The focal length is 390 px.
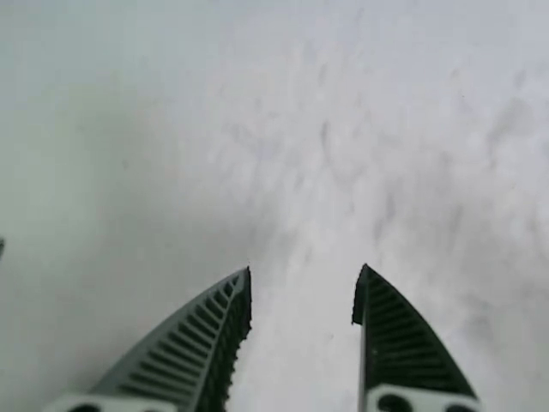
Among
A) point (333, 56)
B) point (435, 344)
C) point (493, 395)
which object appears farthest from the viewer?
point (333, 56)

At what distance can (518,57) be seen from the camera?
0.586 feet

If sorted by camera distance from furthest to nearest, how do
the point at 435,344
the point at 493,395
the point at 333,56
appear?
the point at 333,56, the point at 493,395, the point at 435,344

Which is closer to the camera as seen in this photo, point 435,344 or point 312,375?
point 435,344

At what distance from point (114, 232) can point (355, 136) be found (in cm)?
11.9

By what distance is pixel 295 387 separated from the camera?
0.161 meters

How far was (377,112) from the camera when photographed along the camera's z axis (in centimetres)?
18.0

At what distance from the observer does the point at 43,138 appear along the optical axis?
19.2 centimetres

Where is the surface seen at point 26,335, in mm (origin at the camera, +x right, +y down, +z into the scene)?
(-106, 59, 172)

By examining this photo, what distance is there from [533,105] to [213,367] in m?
0.176

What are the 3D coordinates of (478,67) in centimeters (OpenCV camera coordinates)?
(9.7, -6.1, 17.9)

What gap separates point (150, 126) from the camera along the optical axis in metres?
0.188

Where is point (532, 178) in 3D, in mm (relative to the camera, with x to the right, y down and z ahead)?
(114, -9, 169)

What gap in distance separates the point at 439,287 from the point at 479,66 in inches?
4.01

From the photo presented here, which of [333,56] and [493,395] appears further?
[333,56]

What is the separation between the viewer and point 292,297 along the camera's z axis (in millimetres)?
167

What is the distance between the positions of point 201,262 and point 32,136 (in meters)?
0.106

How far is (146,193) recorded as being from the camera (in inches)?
7.16

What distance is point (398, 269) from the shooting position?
166 mm

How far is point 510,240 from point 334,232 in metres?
0.073

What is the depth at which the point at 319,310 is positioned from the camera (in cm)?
16.6

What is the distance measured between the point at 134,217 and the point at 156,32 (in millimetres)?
94

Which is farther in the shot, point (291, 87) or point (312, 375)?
point (291, 87)
